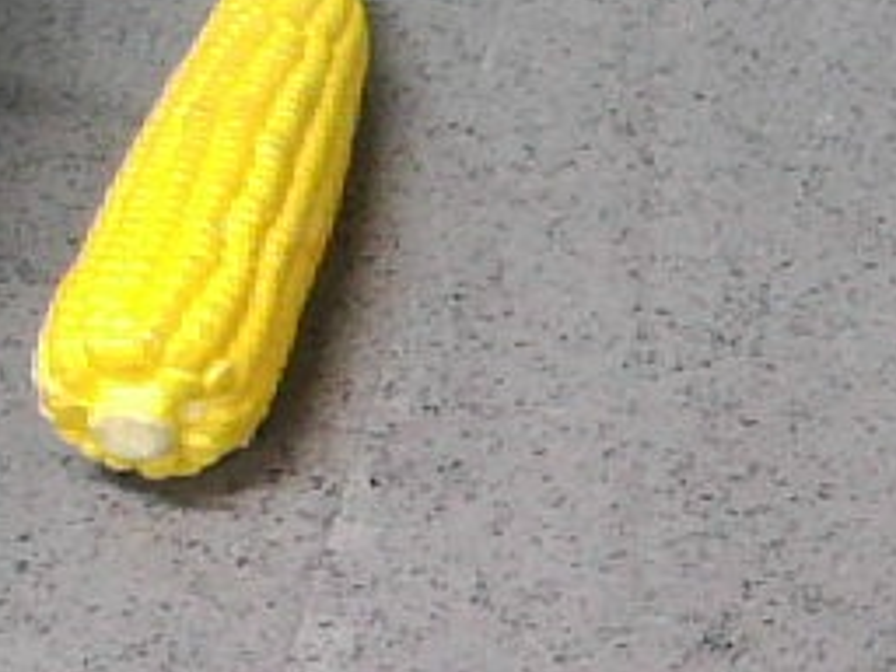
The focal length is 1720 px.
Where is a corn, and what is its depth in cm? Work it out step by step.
Pixel: (173, 323)
Opposite edges: (122, 162), (324, 243)
Size in the image = √((324 − 122)² + (243 − 162)²) = 218 px
Physical size ≈ 4.7 cm
Depth = focal length × physical size ÷ size in the image = 1720 × 4.7 ÷ 218 = 37.1 cm
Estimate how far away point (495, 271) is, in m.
0.416
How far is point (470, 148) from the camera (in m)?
0.448
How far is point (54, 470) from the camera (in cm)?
37.9
